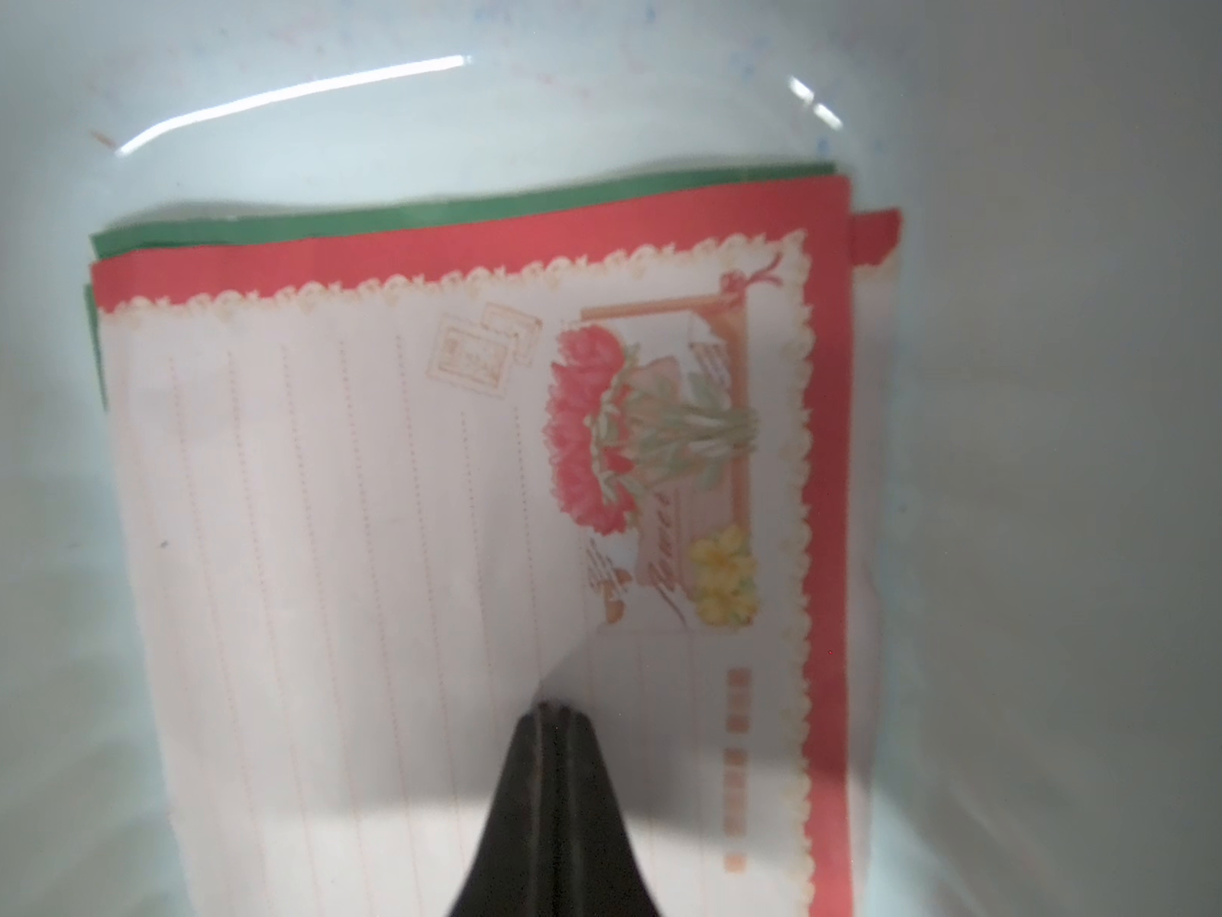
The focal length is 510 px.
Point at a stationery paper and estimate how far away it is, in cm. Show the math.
Position in the image: (483, 469)
Endpoints: (127, 547), (849, 545)
Size in pixels = √((849 − 127)² + (547 − 545)²) = 722 px
True size ≈ 12.7 cm
Distance = focal length × true size / size in pixels = 510 × 12.7 / 722 = 9.0 cm
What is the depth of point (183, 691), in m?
0.097
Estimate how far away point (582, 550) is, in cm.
8.8
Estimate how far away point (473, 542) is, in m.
0.089
